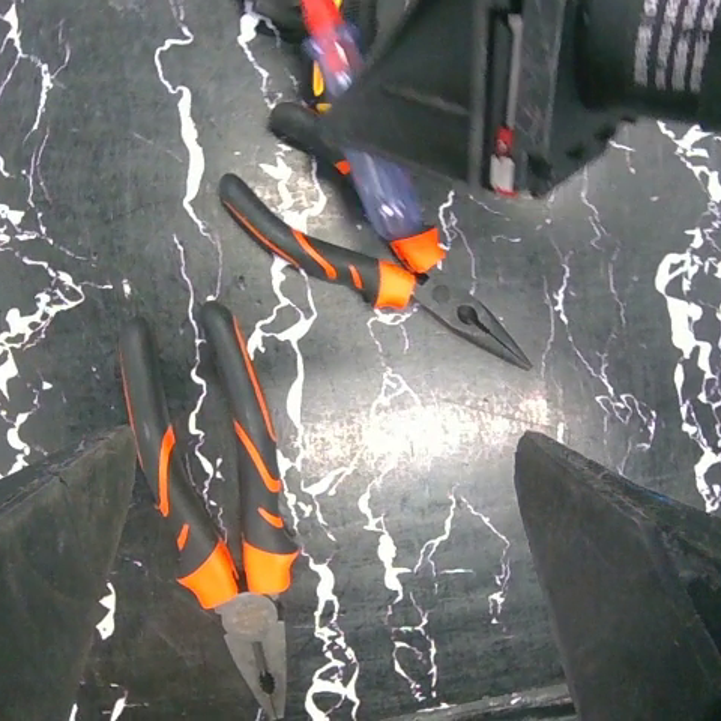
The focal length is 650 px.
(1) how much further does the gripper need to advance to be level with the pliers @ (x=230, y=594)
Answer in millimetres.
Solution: It's 26 mm.
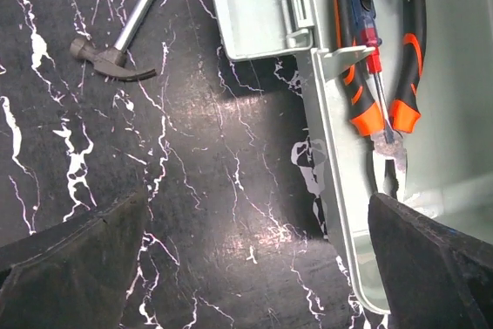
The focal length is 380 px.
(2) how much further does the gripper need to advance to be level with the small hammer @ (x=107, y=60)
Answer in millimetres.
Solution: It's 164 mm.
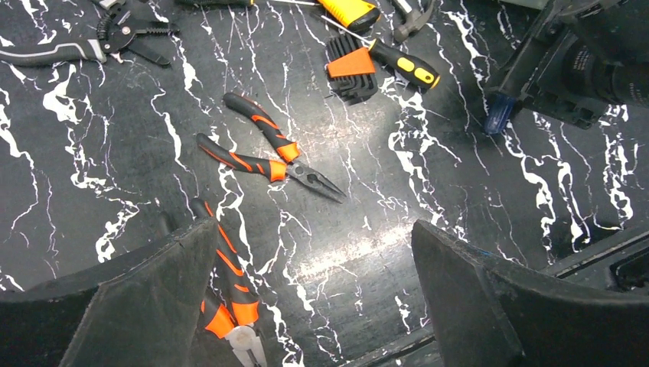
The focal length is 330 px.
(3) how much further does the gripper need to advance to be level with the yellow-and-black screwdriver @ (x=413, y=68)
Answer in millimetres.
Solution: It's 243 mm.
